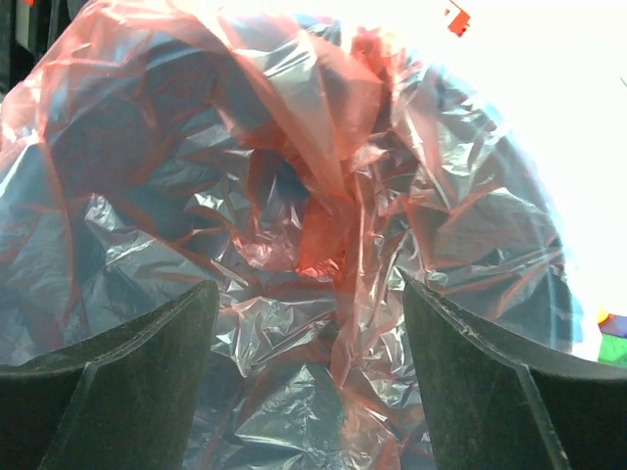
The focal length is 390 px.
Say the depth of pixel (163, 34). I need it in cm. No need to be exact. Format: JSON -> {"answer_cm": 15}
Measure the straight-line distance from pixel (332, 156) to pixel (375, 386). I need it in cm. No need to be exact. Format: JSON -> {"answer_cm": 11}
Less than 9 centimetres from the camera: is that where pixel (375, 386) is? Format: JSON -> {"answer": false}
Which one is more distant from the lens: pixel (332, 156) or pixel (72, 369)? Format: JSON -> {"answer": "pixel (332, 156)"}
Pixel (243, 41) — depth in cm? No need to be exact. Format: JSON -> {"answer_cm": 15}
